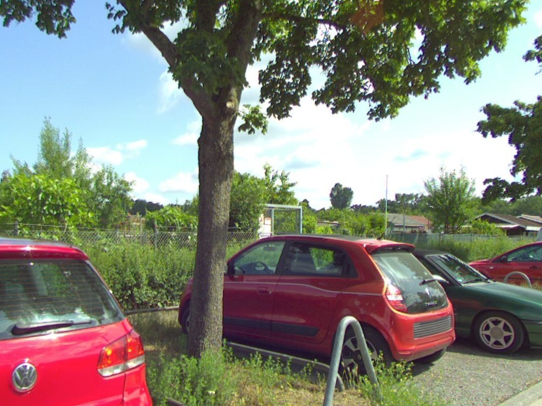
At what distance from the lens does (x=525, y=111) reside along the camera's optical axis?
20.8 meters

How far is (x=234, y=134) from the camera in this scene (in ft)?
17.2

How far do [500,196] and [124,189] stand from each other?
13518mm

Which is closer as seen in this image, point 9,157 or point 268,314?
point 268,314

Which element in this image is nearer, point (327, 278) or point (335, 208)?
point (327, 278)

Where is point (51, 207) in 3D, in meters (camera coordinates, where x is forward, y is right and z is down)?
(12.30, -5.37, 0.08)

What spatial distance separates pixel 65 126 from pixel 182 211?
2099 centimetres

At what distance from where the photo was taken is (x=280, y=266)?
21.5 feet

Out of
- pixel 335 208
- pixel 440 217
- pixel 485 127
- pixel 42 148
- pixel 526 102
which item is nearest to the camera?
pixel 485 127

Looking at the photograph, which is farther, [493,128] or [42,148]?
[42,148]

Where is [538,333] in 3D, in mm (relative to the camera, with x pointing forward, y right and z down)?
(7462, 3381, 1646)

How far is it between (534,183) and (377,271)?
16231mm

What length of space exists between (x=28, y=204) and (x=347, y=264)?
8.87 meters

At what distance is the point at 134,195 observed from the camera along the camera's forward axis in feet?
54.2

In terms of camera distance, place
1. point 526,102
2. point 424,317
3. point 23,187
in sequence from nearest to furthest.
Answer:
point 424,317 → point 23,187 → point 526,102

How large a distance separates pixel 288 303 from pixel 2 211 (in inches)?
347

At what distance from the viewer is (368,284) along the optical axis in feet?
19.2

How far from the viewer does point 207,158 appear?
200 inches

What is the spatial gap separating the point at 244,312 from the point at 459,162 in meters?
28.1

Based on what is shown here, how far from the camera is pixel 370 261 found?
6001mm

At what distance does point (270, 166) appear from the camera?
23689 millimetres

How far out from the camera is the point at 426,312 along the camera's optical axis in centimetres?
586

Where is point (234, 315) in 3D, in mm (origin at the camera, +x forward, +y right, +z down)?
(6860, -478, 1416)
